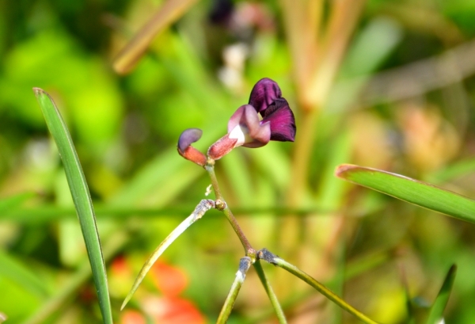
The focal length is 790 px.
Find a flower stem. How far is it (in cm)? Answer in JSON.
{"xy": [228, 211], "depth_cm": 16.6}
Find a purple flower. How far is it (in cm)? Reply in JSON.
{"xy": [255, 126], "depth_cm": 16.9}
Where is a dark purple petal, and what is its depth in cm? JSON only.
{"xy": [280, 121], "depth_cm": 17.3}
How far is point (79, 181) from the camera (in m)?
0.163
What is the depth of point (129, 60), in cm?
22.9
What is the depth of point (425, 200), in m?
0.163
